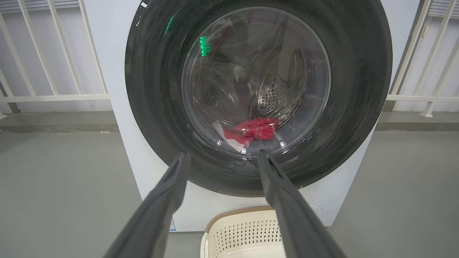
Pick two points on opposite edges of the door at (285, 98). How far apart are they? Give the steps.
Actual span ≈ 45.4 cm
Edges: (128, 98), (385, 98)
Apparent span = 385 − 128 = 257 px
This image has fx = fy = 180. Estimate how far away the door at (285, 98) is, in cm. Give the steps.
Depth = focal length × actual span ÷ apparent span = 180 × 45.4 ÷ 257 = 31.8 cm
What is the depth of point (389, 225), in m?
0.570
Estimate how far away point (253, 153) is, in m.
0.416
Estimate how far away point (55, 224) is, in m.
0.557
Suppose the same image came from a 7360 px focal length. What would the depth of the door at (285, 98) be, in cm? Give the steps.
Depth = focal length × actual span ÷ apparent span = 7360 × 45.4 ÷ 257 = 1300.2 cm
